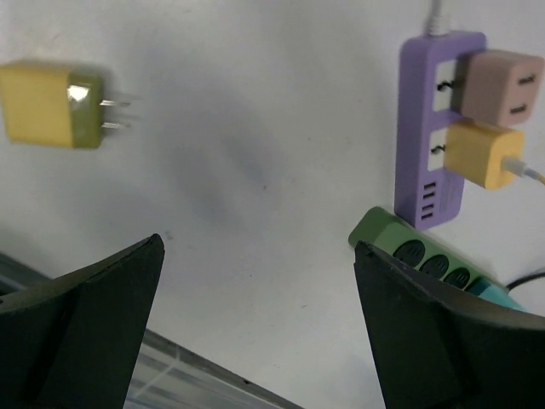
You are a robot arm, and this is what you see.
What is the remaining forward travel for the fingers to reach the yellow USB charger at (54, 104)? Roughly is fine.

~7 centimeters

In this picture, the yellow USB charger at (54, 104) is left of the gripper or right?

left

